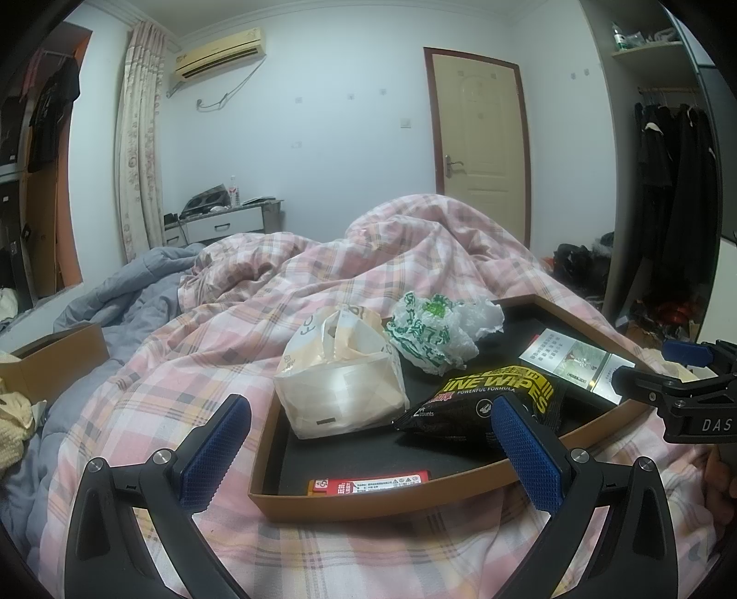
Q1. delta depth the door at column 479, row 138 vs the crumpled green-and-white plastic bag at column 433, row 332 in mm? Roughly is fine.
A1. approx. 1483 millimeters

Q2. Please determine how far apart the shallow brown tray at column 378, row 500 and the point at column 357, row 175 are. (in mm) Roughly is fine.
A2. approx. 1974 millimeters

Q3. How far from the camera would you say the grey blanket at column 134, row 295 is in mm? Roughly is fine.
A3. approx. 582 millimeters

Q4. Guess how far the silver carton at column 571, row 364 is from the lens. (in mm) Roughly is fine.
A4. approx. 169 millimeters

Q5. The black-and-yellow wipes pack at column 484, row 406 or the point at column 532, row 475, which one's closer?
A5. the point at column 532, row 475

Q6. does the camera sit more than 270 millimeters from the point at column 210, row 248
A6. yep

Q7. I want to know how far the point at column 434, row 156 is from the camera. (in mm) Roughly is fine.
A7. approx. 1774 millimeters

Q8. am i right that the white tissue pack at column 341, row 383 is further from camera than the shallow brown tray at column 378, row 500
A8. yep

